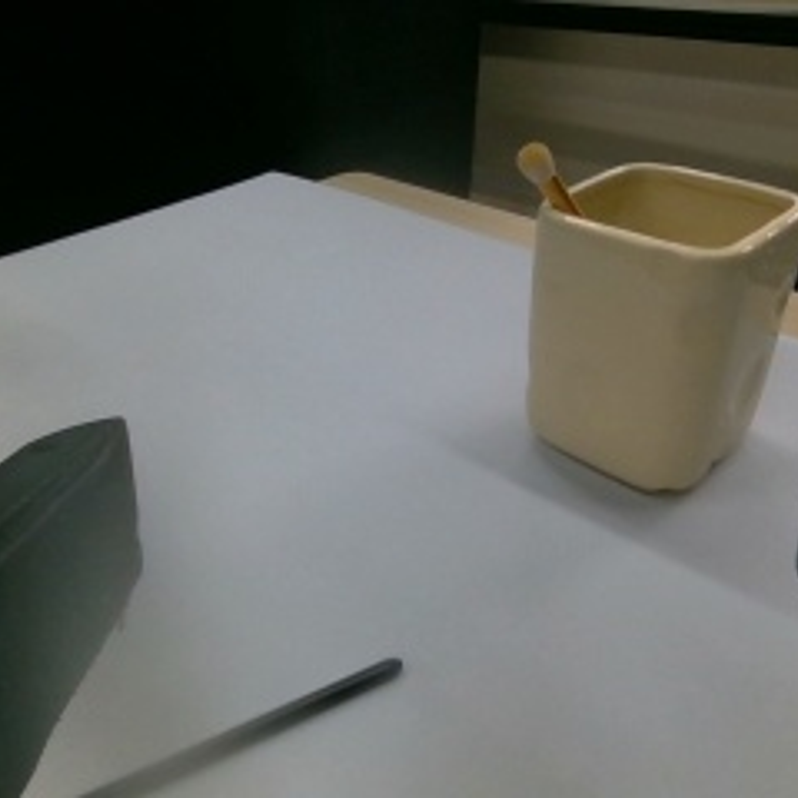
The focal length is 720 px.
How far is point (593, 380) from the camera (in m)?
0.285
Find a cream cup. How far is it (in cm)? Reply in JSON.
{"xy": [663, 314], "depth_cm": 25.0}
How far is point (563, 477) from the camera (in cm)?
31.1
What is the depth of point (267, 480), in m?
0.317
